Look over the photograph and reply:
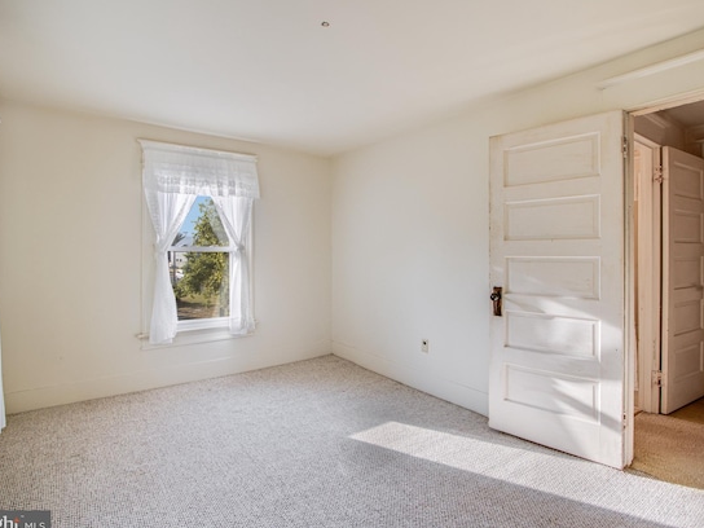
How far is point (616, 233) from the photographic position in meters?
2.29

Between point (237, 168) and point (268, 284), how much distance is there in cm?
128

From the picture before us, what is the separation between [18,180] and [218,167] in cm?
155

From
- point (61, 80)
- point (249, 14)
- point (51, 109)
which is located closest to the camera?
point (249, 14)

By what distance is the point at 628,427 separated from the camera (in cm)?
236

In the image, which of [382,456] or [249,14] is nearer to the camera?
[249,14]

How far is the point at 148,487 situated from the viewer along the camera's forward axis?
7.50 ft

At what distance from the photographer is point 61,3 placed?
79.7 inches

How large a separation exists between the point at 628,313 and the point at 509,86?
5.62 feet

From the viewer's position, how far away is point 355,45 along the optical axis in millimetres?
2327

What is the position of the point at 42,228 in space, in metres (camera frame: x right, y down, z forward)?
(-2.53, -0.29, 3.48)

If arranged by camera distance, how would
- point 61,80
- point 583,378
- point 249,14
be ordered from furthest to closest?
point 61,80 > point 583,378 > point 249,14

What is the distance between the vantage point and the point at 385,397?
357 centimetres

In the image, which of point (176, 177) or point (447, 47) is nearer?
point (447, 47)

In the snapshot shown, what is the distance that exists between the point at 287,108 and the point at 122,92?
1.19 metres

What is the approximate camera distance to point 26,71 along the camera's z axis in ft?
9.19

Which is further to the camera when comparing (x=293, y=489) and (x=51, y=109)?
(x=51, y=109)

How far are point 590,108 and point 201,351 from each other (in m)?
3.95

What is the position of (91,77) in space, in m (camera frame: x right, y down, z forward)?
(-1.75, -1.26, 2.84)

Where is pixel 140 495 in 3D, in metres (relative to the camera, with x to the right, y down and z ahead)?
(-1.11, 1.22, 2.21)

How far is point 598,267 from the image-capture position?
237 cm

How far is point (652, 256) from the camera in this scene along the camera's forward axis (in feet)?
10.4

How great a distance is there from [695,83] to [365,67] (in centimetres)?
185
